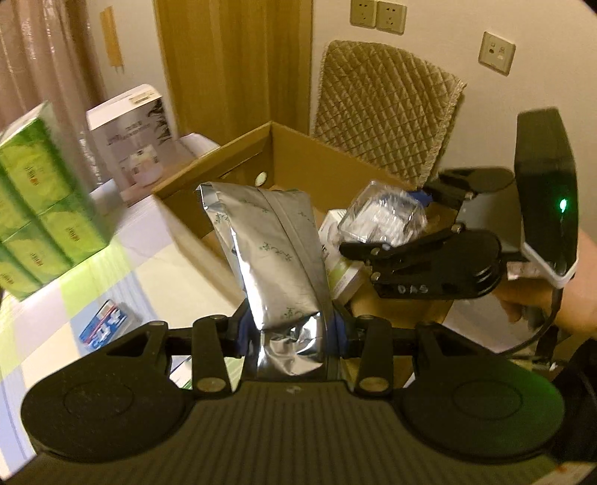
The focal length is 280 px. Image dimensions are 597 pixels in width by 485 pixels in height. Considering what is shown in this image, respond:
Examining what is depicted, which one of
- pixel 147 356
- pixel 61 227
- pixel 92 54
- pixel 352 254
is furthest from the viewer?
pixel 92 54

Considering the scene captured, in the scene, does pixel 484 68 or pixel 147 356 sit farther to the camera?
pixel 484 68

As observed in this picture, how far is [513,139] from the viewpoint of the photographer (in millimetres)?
511

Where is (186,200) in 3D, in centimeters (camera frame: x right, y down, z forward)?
(-14.3, -4.9, 34.9)

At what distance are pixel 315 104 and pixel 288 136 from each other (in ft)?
1.968

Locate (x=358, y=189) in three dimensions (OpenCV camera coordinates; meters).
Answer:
(0.086, -0.065, 0.364)

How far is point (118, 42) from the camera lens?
0.563 metres

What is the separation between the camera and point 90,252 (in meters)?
0.385

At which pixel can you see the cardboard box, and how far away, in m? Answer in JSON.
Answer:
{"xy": [298, 157], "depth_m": 0.407}

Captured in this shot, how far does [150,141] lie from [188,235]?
0.268m

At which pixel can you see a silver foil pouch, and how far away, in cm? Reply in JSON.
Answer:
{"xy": [272, 254], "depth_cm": 10.9}

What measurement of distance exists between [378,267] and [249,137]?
273 millimetres

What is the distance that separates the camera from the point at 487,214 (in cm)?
16.2

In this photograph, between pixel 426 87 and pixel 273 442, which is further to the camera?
pixel 426 87

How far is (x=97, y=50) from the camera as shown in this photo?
736mm

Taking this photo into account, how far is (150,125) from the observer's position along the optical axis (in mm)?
399

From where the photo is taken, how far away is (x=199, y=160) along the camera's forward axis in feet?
1.102

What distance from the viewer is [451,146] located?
25.97 inches

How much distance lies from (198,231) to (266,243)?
320mm
